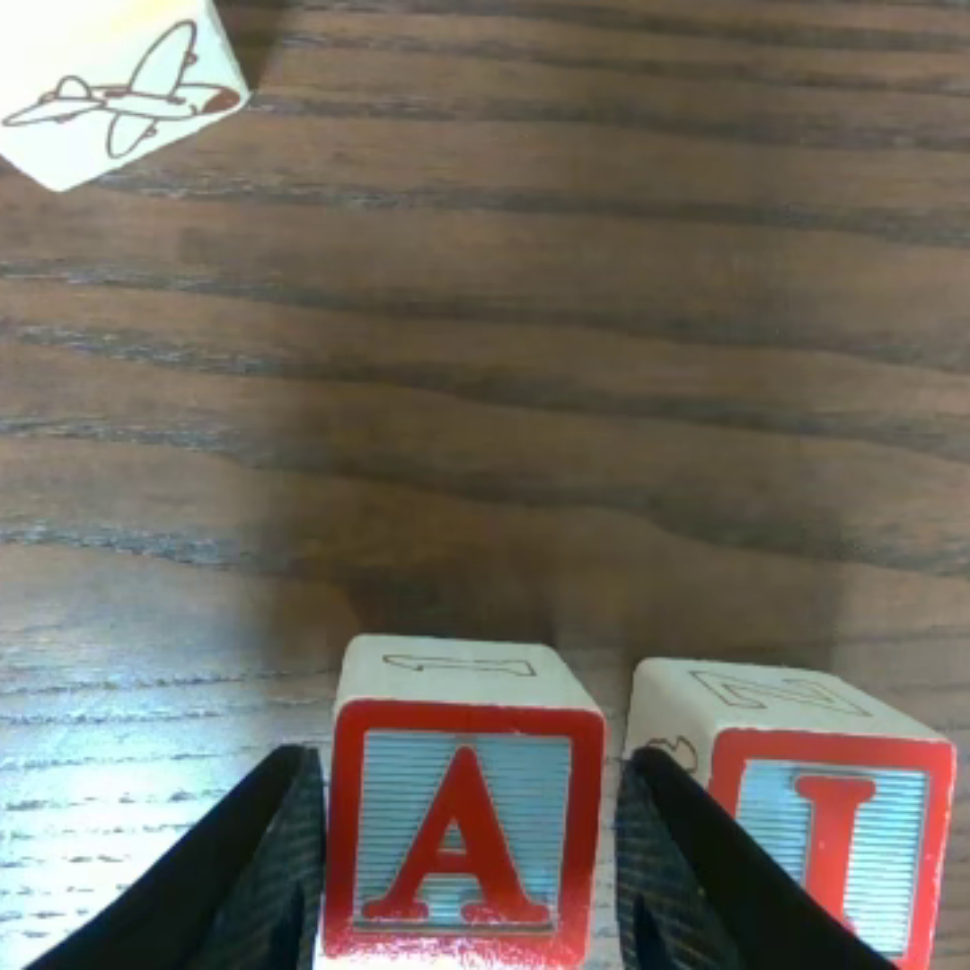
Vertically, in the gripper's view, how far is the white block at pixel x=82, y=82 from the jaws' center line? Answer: 7.0 centimeters up
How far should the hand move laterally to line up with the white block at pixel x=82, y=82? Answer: 3.9 centimeters left
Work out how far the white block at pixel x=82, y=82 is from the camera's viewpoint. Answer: 9.2 centimeters
